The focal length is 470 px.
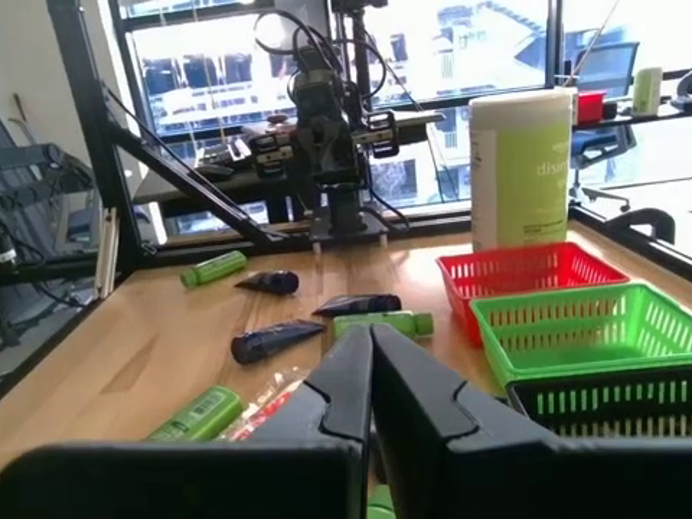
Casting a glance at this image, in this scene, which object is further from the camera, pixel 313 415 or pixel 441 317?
pixel 441 317

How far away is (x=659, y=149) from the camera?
351.9cm

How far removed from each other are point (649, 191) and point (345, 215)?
12.022 feet

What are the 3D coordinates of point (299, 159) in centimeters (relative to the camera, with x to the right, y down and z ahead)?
(-5.8, -12.4, 57.9)

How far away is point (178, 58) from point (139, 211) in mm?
2938

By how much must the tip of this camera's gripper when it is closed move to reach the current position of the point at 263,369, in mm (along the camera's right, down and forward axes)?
(-85, 85, 329)

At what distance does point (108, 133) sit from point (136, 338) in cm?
32.7

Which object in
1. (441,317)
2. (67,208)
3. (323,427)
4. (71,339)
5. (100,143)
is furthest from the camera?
(67,208)

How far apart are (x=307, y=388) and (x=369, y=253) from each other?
2.107 feet

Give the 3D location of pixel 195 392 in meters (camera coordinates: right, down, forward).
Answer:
(-0.135, 0.119, 0.414)

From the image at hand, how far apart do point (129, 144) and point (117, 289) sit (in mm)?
214

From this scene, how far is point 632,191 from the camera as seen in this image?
3572 millimetres

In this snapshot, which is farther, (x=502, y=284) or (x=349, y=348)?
(x=502, y=284)

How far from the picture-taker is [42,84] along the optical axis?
270.8 centimetres

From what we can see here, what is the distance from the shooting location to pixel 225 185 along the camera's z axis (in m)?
1.057

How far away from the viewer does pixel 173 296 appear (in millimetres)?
633

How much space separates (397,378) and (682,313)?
1.207ft

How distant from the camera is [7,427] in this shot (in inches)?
15.45

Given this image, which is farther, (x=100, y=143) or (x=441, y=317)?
(x=100, y=143)

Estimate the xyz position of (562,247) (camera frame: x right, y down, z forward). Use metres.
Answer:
(0.231, -0.013, 0.506)

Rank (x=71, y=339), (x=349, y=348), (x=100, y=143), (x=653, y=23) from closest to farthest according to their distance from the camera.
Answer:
(x=349, y=348) → (x=71, y=339) → (x=100, y=143) → (x=653, y=23)

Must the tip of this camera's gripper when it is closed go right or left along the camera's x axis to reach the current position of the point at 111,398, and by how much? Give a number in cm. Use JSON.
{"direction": "left", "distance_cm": 22.0}

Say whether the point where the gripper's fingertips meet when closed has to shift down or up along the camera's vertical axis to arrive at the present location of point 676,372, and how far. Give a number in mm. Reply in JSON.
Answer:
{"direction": "down", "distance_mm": 51}

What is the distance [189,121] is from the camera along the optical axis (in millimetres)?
3380

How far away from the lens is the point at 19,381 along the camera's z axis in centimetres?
46.0

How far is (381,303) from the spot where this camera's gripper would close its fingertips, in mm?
394

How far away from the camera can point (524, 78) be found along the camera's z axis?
345.4cm
